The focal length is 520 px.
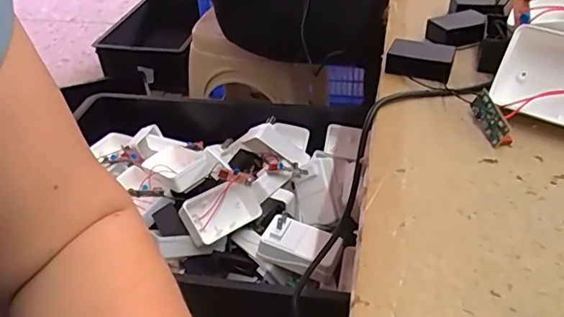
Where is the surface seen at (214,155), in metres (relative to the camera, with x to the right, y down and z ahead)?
(-0.092, -0.003, 0.708)

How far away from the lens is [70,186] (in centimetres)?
22.8

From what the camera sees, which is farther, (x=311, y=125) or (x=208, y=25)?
(x=208, y=25)

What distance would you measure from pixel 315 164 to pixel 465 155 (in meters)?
0.353

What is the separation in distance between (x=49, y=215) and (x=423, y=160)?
21.2 cm

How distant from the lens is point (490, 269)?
25.2 cm

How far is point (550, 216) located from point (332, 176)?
40.3cm

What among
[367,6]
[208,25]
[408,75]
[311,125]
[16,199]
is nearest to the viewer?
[16,199]

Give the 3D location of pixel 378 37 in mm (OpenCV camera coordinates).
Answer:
(160, -201, 860)

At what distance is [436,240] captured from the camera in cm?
26.8

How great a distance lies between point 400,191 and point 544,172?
89 millimetres

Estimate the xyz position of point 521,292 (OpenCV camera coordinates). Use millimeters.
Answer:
(113, 63, 242)

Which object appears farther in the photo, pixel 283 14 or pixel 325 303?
pixel 283 14

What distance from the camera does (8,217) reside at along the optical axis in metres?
0.212

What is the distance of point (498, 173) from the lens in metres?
0.310

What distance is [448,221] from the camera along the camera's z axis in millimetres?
279

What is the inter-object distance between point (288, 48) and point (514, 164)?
0.715 metres

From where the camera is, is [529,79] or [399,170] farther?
[529,79]

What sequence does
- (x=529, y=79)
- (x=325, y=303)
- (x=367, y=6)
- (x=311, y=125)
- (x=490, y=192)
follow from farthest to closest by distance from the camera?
(x=367, y=6), (x=311, y=125), (x=325, y=303), (x=529, y=79), (x=490, y=192)

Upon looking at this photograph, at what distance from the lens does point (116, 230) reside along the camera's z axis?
0.245 metres

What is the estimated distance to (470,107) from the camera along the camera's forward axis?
357 mm

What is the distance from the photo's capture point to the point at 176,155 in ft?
2.317

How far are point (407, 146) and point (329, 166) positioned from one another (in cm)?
34.5
